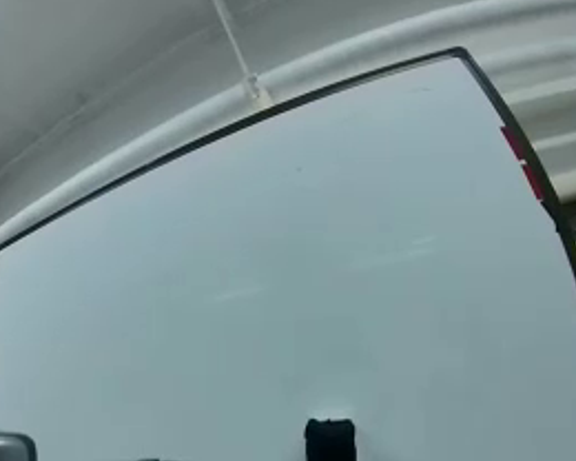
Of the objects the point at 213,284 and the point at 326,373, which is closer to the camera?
the point at 326,373

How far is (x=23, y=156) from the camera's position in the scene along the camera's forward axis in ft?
7.04

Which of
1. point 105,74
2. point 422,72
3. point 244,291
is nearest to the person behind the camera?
point 244,291

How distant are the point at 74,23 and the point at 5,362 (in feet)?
6.65

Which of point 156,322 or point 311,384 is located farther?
point 156,322

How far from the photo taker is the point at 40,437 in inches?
18.78

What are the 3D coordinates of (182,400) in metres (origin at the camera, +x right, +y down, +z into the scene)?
(-0.154, 0.264, 0.460)

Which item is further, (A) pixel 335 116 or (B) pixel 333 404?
(A) pixel 335 116

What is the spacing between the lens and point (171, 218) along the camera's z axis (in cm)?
61.6

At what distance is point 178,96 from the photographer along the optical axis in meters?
1.84

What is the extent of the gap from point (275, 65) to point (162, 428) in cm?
174.8

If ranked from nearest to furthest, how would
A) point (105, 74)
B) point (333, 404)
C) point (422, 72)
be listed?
point (333, 404) → point (422, 72) → point (105, 74)

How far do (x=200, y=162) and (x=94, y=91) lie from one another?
2.00 m

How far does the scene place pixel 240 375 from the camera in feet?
1.51

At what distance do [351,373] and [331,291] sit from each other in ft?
0.39

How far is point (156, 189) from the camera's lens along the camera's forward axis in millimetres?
657

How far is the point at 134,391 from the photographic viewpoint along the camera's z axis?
1.584 ft

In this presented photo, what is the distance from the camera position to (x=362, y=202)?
0.53 m

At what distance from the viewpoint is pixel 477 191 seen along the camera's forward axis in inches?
19.58

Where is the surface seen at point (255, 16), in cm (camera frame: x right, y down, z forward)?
(-12.4, -128.6, 194.1)

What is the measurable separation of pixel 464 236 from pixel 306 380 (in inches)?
11.58

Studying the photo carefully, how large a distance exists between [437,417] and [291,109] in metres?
0.55

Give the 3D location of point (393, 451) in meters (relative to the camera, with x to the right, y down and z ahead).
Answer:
(0.150, 0.267, 0.379)
